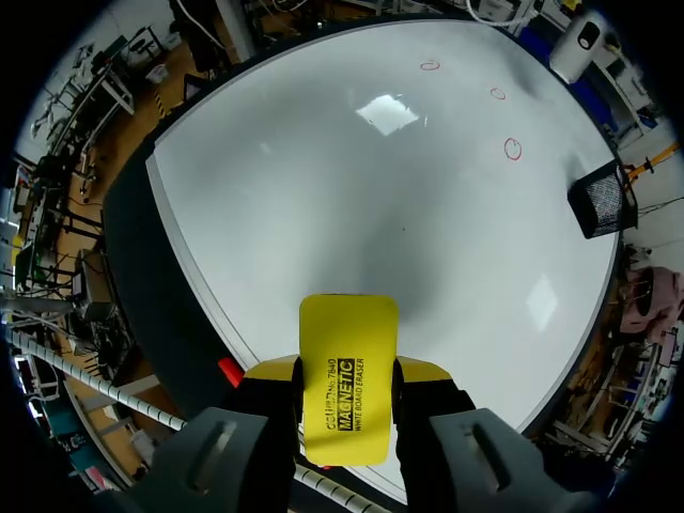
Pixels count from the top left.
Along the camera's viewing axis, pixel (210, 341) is 16.5cm out.
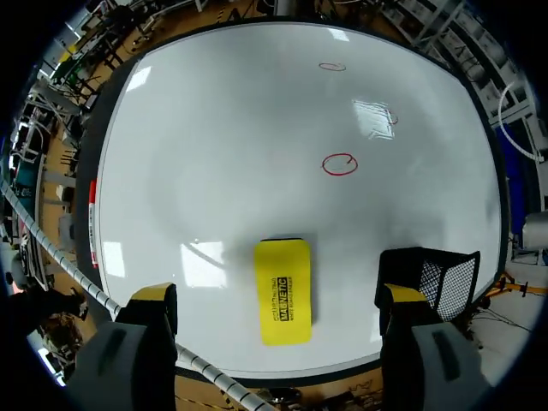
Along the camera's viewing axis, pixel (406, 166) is 18.5cm out.
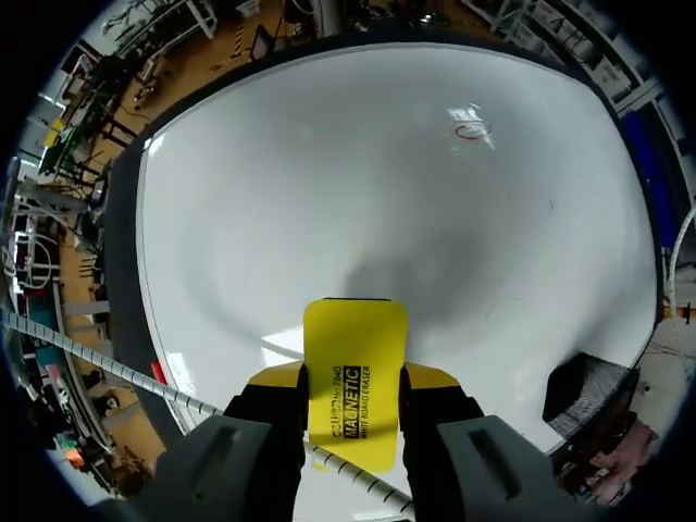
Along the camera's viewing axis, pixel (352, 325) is 9.8cm out.
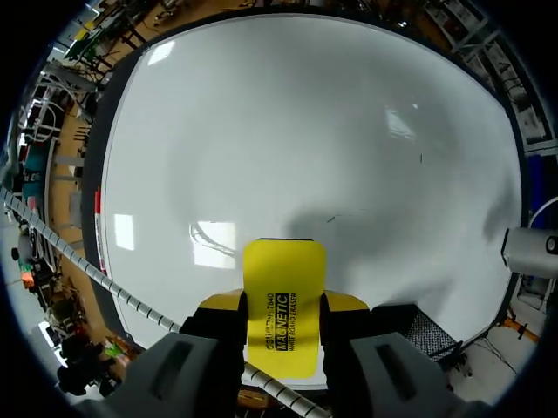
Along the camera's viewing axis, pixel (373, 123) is 16.2cm out.
